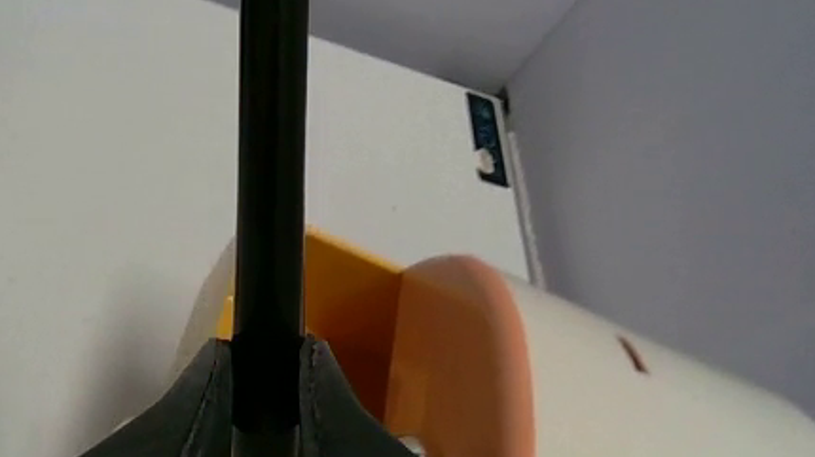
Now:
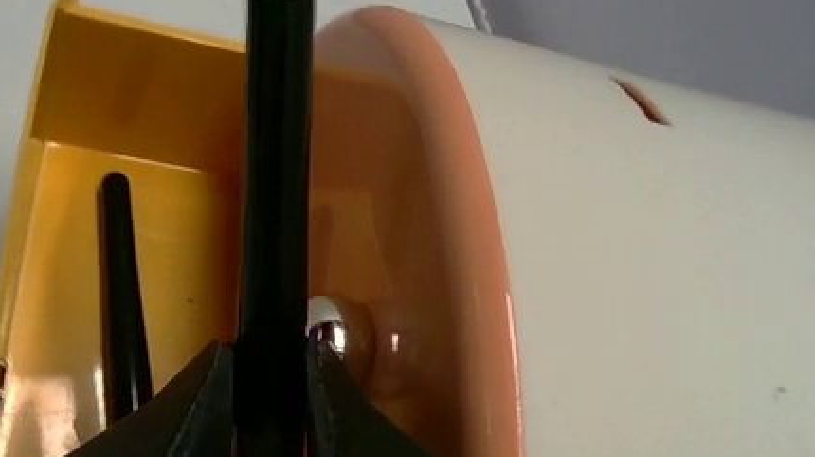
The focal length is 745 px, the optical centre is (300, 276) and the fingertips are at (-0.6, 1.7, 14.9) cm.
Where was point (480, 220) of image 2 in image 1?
[521, 410]
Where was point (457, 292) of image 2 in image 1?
[503, 454]
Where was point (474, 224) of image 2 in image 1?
[518, 412]
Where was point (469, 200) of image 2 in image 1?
[516, 395]
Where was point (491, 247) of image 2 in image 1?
[526, 429]
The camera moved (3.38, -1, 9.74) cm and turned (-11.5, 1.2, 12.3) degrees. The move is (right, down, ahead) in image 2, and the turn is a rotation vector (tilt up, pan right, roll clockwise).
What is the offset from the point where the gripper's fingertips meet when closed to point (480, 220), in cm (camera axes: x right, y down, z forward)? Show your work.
In image 1: (521, 410)
Lens distortion: small, but there's too little parallax to triangulate reliably
Depth ≈ 13.3 cm
Right of the camera = (x − centre x) × depth ÷ focal length = (480 − 300) × 13.3 ÷ 745 = 3.2 cm
Down from the camera = (y − centre y) × depth ÷ focal length = (220 − 276) × 13.3 ÷ 745 = -1.0 cm
From the fingertips = (right, down, depth) − fingertips = (3.2, -1.0, 13.3) − (-0.6, 1.7, 14.9) = (3.8, -2.7, -1.6) cm
Between the fingers? no
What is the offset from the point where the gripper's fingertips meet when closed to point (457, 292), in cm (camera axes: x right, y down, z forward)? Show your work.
In image 1: (503, 454)
Lens distortion: small
Corrected for the turn = (503, 454) rotated by (11.5, -1.2, -12.3) degrees = (499, 258)
Parallax in x = 499 − 457 = 42 px
Pixels from centre = 499 − 300 = 199 px
Depth = (focal length × move right − pixels from centre × move ahead) ÷ parallax = (745 × 3.38 − 199 × 9.74) ÷ 42 = (2518.1 − 1938.26) ÷ 42 = 579.84 ÷ 42 = 13.8 cm
Right of the camera = (x − centre x) × depth ÷ focal length = (457 − 300) × 13.8 ÷ 745 = 2.9 cm
Down from the camera = (y − centre y) × depth ÷ focal length = (292 − 276) × 13.8 ÷ 745 = 0.3 cm
From the fingertips = (right, down, depth) − fingertips = (2.9, 0.3, 13.8) − (-0.6, 1.7, 14.9) = (3.5, -1.4, -1.1) cm
Between the fingers? maybe
